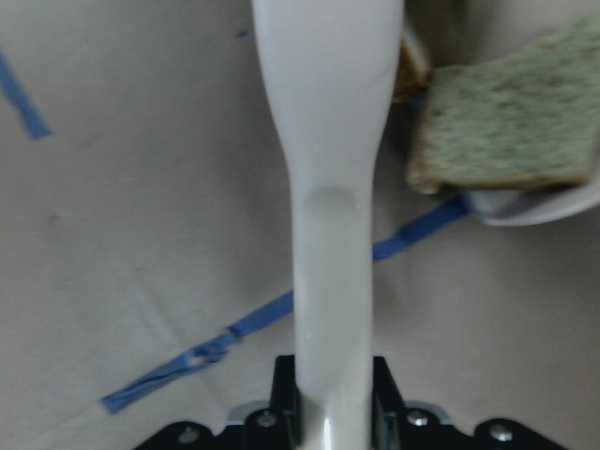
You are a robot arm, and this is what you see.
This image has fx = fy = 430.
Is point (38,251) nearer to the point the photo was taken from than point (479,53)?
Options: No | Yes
No
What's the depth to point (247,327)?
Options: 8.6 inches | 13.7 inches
8.6 inches
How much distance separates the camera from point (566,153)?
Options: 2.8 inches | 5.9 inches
5.9 inches
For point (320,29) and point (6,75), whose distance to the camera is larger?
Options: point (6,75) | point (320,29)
point (6,75)
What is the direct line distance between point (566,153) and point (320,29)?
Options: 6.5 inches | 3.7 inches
3.7 inches
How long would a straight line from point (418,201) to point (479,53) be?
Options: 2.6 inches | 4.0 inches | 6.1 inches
2.6 inches
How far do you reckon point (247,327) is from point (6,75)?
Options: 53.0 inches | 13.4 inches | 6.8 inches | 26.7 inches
6.8 inches
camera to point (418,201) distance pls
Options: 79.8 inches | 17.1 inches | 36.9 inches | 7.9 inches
7.9 inches
